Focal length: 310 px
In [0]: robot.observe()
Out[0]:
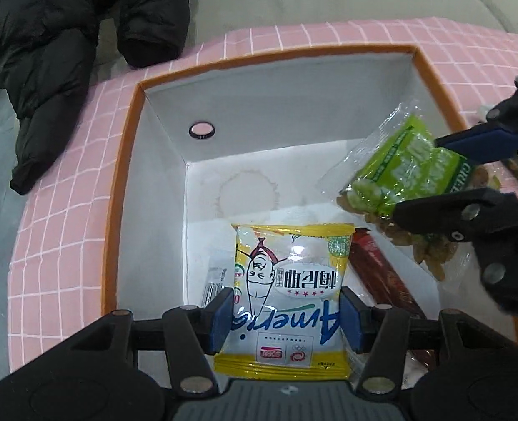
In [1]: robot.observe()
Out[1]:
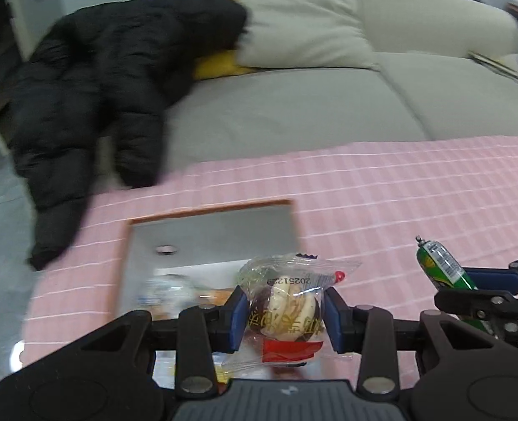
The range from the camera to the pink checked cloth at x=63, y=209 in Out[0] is 308 millimeters.
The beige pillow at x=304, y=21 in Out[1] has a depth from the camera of 814 millimeters.
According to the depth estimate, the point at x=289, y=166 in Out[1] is 576 millimeters from the camera.
